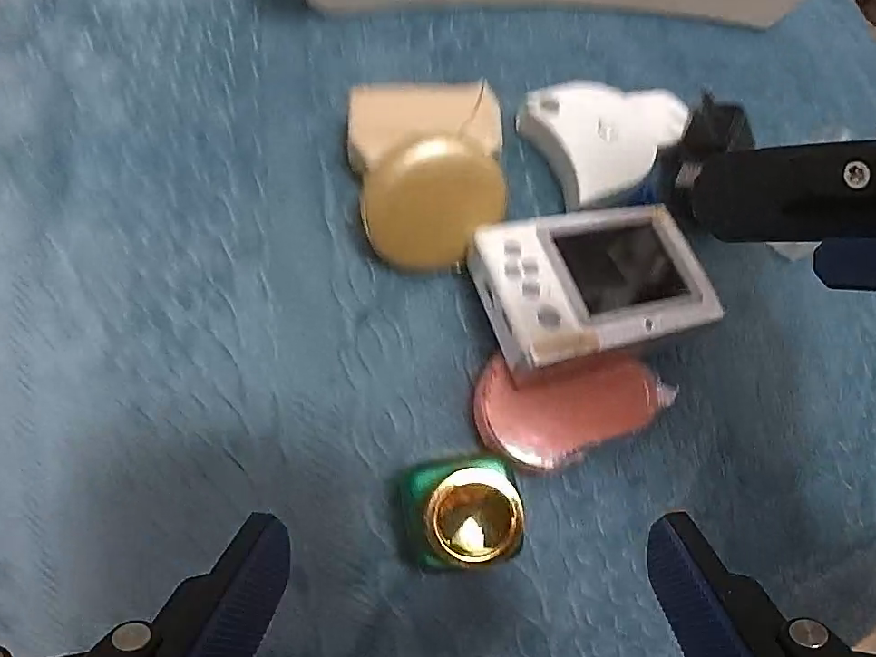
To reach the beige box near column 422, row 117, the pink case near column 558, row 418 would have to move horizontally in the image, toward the left.
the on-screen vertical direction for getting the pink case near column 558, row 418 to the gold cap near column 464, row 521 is down
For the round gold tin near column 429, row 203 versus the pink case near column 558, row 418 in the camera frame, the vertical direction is up.
